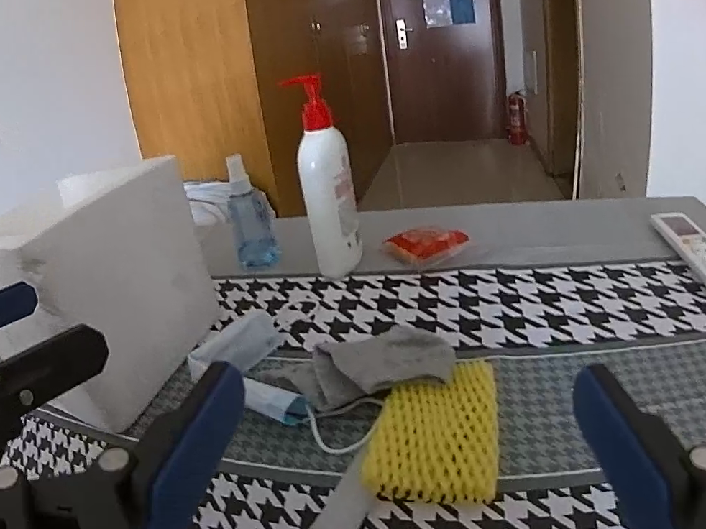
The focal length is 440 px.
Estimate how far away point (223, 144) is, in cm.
147.7
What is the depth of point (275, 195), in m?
1.554
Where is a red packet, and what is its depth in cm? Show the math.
Location: (425, 245)
Opposite edges: (384, 246), (463, 246)
Span in the image = 463 - 384 = 79 px
Real span ~ 8.6 cm
Depth = focal length * real span / span in the image = 440 * 8.6 / 79 = 47.9 cm
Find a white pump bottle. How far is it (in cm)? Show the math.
Location: (328, 202)
Opposite edges: (309, 75), (341, 277)
Span in the image = sqrt((341 - 309)**2 + (277 - 75)**2) = 205 px
Real span ~ 19.9 cm
Depth = focal length * real span / span in the image = 440 * 19.9 / 205 = 42.7 cm
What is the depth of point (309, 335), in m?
0.362
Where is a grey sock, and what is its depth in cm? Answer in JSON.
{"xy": [386, 360], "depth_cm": 27.6}
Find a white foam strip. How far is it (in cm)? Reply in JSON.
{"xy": [343, 511], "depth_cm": 20.2}
